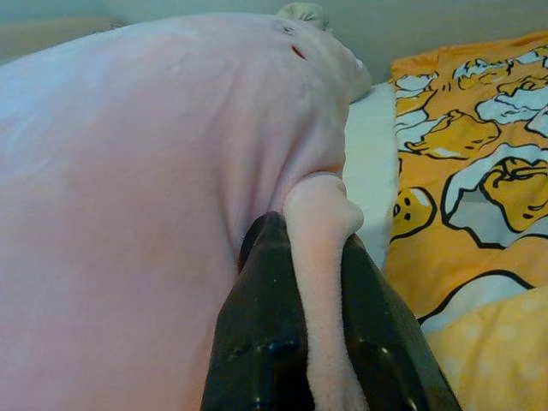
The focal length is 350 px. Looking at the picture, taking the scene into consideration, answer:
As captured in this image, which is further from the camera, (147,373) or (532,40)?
(532,40)

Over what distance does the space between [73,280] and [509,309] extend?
263 millimetres

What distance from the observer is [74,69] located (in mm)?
111

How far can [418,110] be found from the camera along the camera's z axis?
733mm

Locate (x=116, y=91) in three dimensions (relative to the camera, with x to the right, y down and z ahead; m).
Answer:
(-0.046, -0.033, 0.103)

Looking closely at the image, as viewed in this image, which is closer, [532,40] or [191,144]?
[191,144]

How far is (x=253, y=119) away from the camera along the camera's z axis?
0.107 metres

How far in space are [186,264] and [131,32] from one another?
0.097 m

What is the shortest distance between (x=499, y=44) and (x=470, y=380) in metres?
1.014

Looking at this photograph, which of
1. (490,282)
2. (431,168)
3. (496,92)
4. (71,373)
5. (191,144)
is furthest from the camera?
(496,92)

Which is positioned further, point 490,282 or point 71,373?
point 490,282

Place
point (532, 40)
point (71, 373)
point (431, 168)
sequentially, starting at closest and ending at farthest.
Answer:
point (71, 373)
point (431, 168)
point (532, 40)

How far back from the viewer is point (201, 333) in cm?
7.4

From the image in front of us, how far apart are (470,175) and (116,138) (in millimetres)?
461

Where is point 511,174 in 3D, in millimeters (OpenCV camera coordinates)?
(287, -37, 418)

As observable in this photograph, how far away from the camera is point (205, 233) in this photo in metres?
0.090

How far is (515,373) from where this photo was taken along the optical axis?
0.657 ft

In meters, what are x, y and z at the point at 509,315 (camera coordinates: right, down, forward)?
(0.155, 0.073, 0.229)

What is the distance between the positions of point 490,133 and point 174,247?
594mm

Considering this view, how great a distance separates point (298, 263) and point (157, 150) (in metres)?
0.051

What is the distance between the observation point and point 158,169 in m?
0.091

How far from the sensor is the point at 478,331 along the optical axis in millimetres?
233

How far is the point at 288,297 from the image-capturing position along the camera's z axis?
0.060 meters
